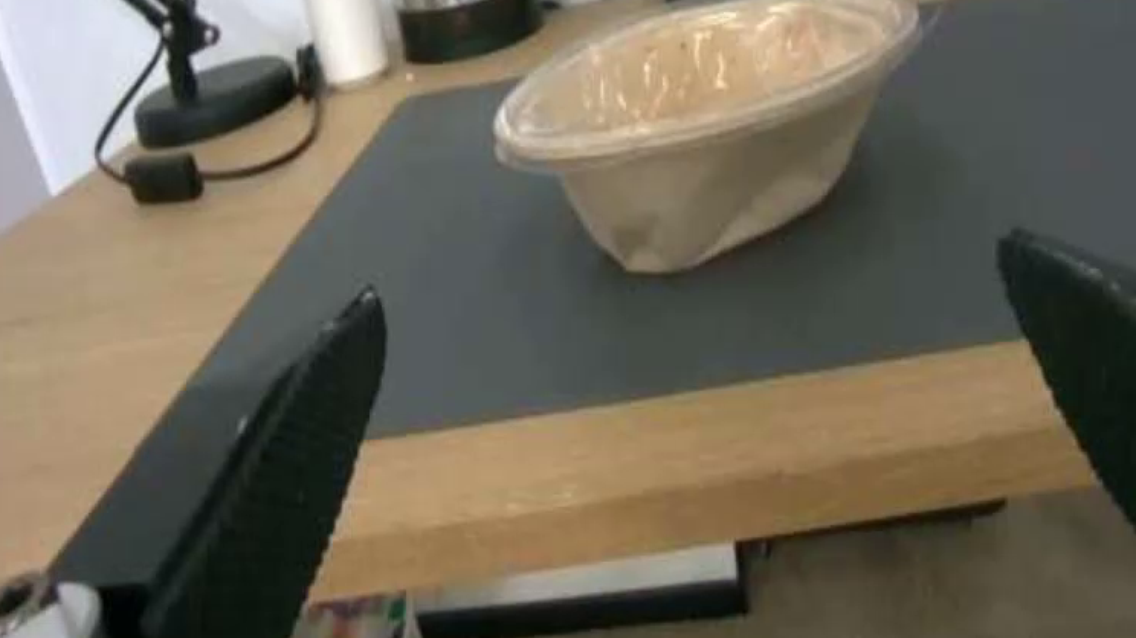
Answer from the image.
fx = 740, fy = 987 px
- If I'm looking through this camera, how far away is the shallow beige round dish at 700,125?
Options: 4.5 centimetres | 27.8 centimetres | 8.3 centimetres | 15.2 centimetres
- 27.8 centimetres
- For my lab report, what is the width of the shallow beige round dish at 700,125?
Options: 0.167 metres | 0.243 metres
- 0.167 metres
